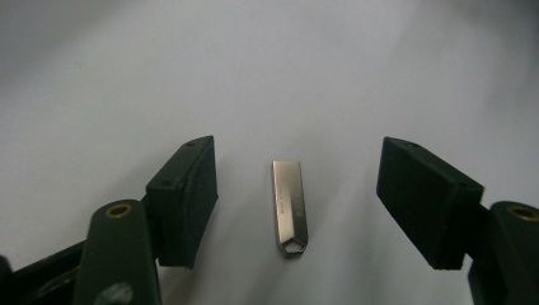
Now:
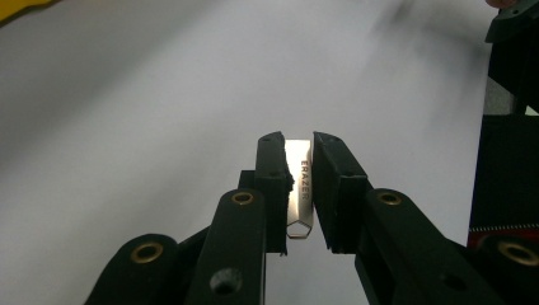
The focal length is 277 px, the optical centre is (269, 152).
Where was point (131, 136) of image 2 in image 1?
[38, 155]
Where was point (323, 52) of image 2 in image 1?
[336, 22]
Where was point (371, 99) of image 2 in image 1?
[407, 86]
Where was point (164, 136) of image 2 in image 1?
[90, 153]
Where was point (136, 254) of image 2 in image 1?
on the gripper
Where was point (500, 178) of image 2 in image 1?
out of view
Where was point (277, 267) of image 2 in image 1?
out of view
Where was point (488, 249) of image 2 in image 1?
on the gripper
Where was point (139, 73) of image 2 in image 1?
[61, 58]
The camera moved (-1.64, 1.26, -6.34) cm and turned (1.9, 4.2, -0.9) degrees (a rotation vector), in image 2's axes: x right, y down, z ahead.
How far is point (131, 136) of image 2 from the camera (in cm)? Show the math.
Same point in image 1: (38, 155)
Lens distortion: small
Corrected for the turn = (38, 155) rotated by (-1.9, -4.2, 0.9) degrees = (1, 161)
Shift in x = 1 - 131 = -130 px
Pixels from centre = 1 - 269 = -268 px
Depth = (focal length · move right - pixels from centre · move ahead) / shift = (277 · (-1.64) - (-268) · (-6.34)) / (-130) = (-454.28 - 1699.12) / (-130) = -2153.4 / (-130) = 16.6 cm
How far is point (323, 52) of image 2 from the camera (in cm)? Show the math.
Same point in image 1: (336, 22)
Lens distortion: small
Corrected for the turn = (336, 22) rotated by (-1.9, -4.2, 0.9) degrees = (316, 36)
Shift in y = 36 - 52 = -16 px
Pixels from centre = 36 - 152 = -116 px
Depth = (focal length · move down - pixels from centre · move ahead) / shift = (277 · 1.26 - (-116) · (-6.34)) / (-16) = (349.02 - 735.44) / (-16) = -386.42 / (-16) = 24.2 cm
